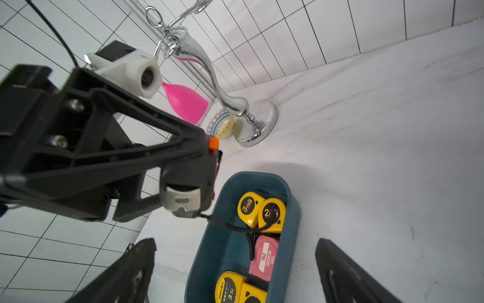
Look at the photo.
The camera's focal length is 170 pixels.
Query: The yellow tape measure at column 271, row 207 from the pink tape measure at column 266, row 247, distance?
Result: The real-world distance between the yellow tape measure at column 271, row 207 and the pink tape measure at column 266, row 247 is approximately 6.1 cm.
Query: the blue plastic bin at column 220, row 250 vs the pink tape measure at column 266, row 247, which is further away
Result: In terms of distance to the camera, between the blue plastic bin at column 220, row 250 and the pink tape measure at column 266, row 247 the larger belongs to the blue plastic bin.
